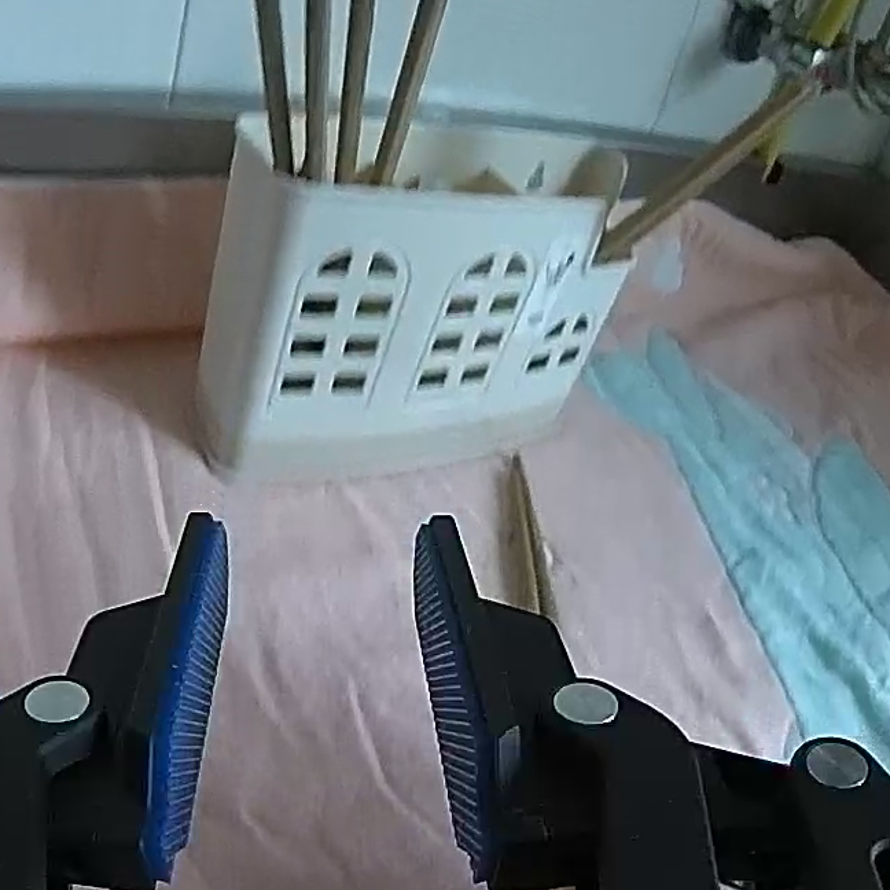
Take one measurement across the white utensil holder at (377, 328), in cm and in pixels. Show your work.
Real span: about 15.2 cm
Edge pixels: (406, 469), (424, 131)
Span in pixels = sqrt((424 - 406)^2 + (469 - 131)^2) = 338 px
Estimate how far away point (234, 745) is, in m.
0.256
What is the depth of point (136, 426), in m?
0.371
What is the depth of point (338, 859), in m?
0.228
